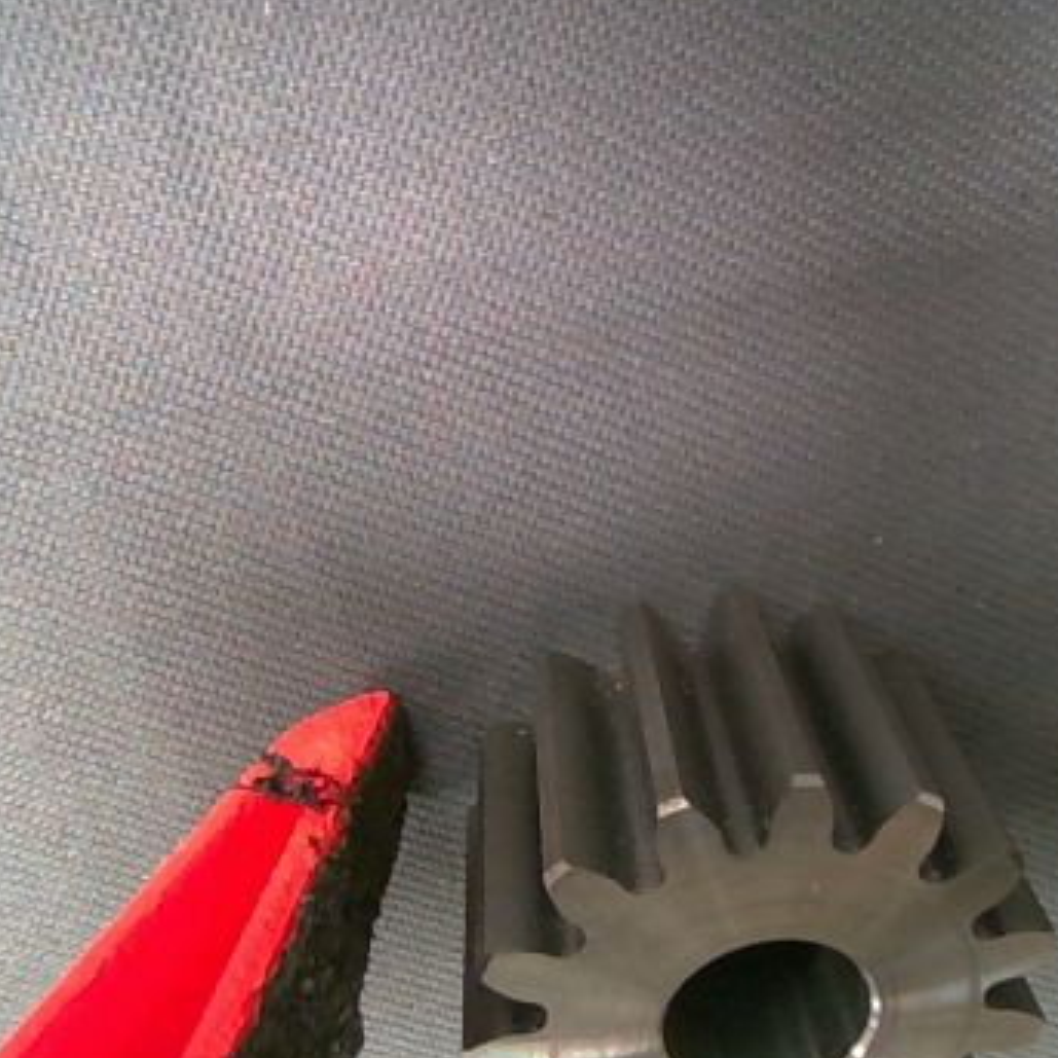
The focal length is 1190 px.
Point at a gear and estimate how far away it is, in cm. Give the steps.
Pixel: (760, 920)
Edges: (470, 871), (1019, 871)
Size in the image = 1019 - 470 = 549 px
Physical size ≈ 3.8 cm
Depth = focal length * physical size / size in the image = 1190 * 3.8 / 549 = 8.2 cm
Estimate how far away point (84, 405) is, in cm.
8.3
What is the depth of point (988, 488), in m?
0.094
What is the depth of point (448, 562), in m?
0.091
